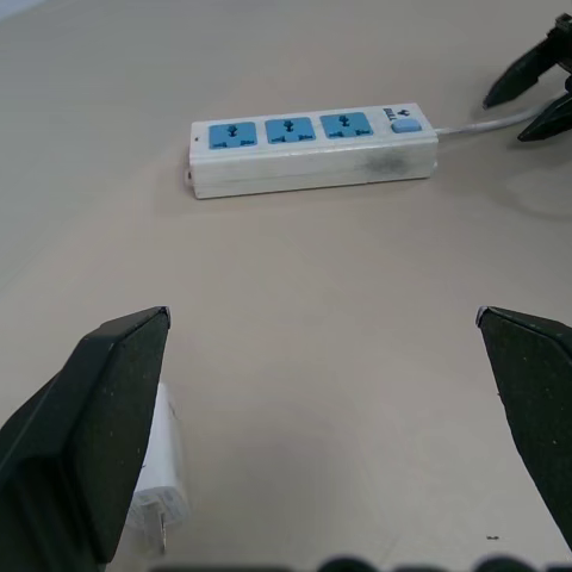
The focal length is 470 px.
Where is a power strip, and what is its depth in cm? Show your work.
Location: (268, 154)
Edges: (189, 161), (436, 138)
Size in pixels = sqrt((436 - 189)^2 + (161 - 138)^2) = 248 px
True size: about 17.3 cm
Distance from the camera = focal length * true size / size in pixels = 470 * 17.3 / 248 = 32.8 cm
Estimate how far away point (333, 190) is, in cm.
34.5
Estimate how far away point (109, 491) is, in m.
0.07
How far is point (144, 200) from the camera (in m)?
0.34
